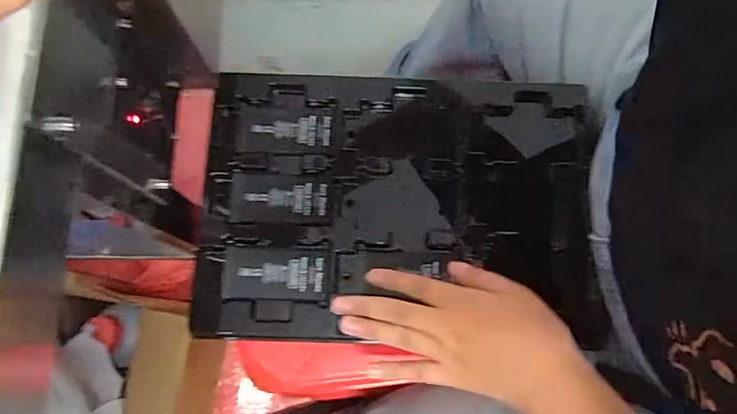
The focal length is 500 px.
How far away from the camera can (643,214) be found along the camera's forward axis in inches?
14.56

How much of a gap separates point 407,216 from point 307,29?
0.813 metres

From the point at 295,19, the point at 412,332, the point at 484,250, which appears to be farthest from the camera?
the point at 295,19

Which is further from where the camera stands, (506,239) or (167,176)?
(506,239)

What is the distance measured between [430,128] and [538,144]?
9.5cm

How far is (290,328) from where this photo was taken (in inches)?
15.49

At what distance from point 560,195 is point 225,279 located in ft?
0.943

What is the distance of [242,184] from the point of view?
420 mm

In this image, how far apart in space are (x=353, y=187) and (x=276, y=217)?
6.9cm

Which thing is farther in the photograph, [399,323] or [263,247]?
[263,247]

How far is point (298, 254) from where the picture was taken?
1.341 feet

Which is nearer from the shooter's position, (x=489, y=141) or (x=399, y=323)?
(x=399, y=323)

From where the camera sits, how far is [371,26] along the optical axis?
113.8 cm

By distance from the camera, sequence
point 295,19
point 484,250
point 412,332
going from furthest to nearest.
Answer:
point 295,19 → point 484,250 → point 412,332

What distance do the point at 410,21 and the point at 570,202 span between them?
0.847 m

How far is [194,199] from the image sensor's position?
40.9 cm

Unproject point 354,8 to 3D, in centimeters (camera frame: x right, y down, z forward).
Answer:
(-3.1, -44.4, 111.2)

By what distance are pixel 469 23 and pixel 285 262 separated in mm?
355

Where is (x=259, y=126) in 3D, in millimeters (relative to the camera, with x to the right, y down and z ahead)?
(-95, -71, 434)

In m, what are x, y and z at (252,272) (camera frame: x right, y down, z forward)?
(-0.095, 0.054, 0.405)

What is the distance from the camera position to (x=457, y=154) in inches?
16.95

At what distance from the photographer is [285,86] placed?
440 millimetres

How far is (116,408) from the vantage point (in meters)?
0.602
